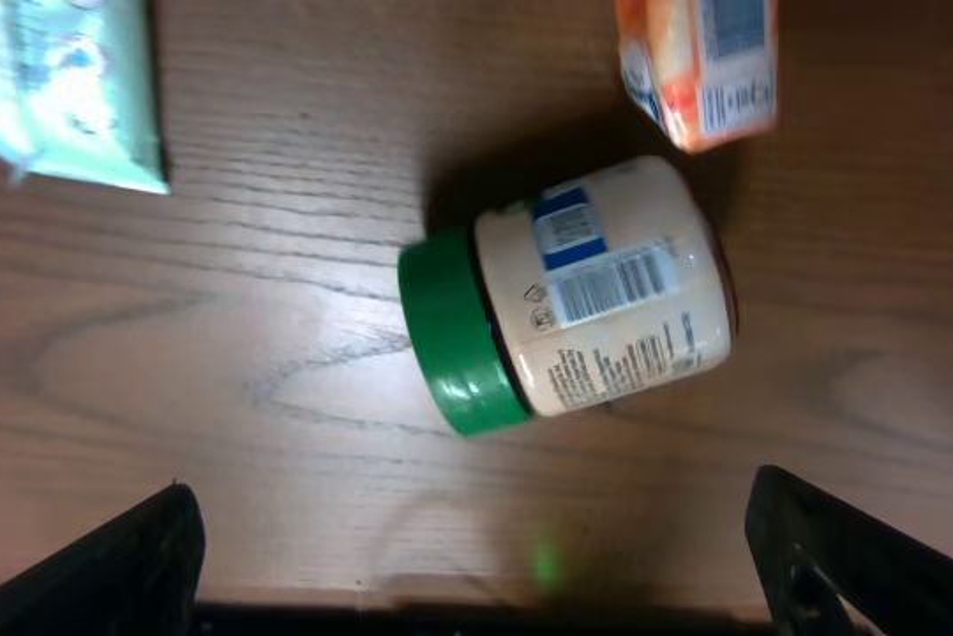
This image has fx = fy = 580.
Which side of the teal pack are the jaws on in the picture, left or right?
right
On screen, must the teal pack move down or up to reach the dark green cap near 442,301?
down
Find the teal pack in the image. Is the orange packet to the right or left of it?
right
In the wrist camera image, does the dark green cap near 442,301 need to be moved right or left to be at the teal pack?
left
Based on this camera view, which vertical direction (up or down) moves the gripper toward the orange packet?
up
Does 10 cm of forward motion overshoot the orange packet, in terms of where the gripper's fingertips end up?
yes
